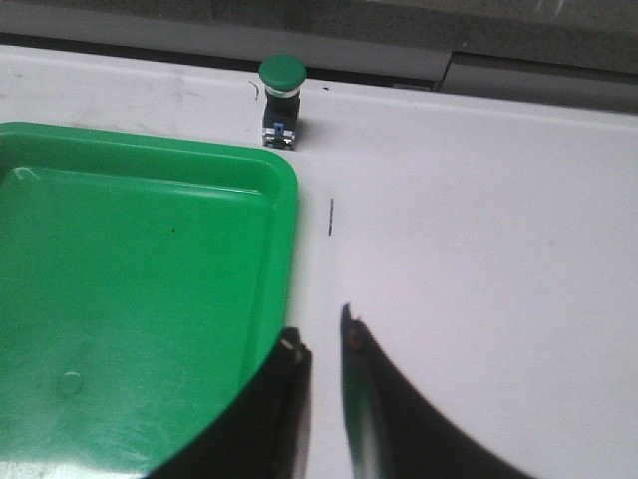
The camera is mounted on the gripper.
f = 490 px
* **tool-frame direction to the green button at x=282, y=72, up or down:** up
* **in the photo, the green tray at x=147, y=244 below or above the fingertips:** above
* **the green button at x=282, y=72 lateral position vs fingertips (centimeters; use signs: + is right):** -3.2
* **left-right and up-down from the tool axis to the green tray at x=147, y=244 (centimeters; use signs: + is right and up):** -13.4, -7.4
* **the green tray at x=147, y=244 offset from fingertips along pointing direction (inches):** 9.8
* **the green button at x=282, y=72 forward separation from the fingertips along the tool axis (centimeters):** 31.3
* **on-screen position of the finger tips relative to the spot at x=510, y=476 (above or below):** above
